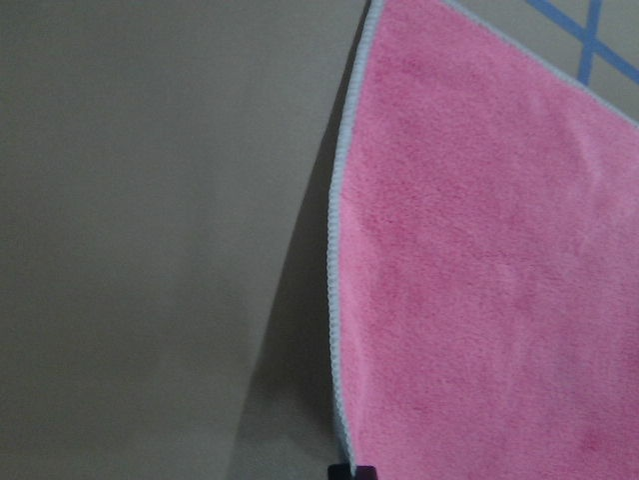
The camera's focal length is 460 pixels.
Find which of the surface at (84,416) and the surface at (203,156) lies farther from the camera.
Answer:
the surface at (203,156)
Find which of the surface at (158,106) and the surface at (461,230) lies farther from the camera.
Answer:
the surface at (461,230)
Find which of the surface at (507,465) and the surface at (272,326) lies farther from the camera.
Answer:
the surface at (507,465)
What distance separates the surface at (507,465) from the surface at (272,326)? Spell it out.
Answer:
one hundred thirty-eight millimetres
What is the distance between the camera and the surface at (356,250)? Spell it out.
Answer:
two hundred four millimetres
